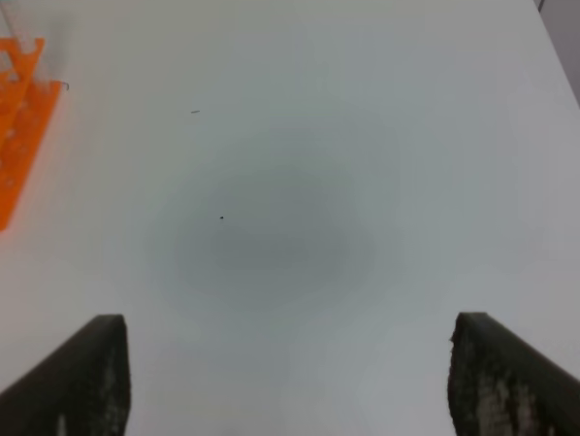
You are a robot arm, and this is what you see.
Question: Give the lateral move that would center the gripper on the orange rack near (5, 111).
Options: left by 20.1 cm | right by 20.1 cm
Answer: left by 20.1 cm

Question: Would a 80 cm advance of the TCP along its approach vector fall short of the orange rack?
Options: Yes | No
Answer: No

